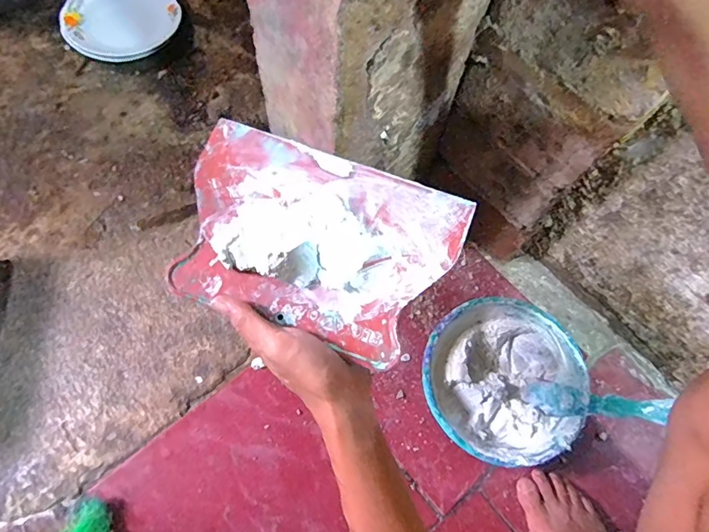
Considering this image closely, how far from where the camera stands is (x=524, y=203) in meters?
0.58

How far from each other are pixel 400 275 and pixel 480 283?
0.38 meters

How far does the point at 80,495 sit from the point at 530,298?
0.64 m

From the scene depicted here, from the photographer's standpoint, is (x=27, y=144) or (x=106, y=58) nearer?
(x=27, y=144)

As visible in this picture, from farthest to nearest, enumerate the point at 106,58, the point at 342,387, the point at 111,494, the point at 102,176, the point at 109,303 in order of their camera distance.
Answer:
the point at 106,58 → the point at 102,176 → the point at 109,303 → the point at 111,494 → the point at 342,387

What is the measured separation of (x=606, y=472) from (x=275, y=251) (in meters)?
0.55

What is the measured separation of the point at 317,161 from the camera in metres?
0.36

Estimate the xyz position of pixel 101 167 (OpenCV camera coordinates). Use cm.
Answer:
(-42.8, -16.6, 77.4)

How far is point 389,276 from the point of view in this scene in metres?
0.34

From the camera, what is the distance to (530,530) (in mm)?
549

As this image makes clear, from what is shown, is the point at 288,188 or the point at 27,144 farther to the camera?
the point at 27,144

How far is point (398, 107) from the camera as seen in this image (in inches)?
18.87

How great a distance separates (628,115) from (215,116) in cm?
68.2

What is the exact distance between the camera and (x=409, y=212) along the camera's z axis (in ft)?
1.15

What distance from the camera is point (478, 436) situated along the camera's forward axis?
56.5 centimetres

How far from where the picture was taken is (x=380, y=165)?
561mm

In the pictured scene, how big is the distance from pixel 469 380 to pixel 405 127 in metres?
0.32

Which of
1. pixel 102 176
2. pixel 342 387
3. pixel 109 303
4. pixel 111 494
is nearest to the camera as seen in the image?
pixel 342 387

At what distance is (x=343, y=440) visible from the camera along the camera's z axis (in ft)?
1.01

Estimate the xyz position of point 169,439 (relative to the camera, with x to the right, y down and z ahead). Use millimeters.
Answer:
(-230, 215, 568)

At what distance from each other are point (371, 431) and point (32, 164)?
2.496ft

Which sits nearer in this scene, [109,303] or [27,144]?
[109,303]

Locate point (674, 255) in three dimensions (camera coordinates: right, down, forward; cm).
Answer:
(35.5, -1.2, 50.9)
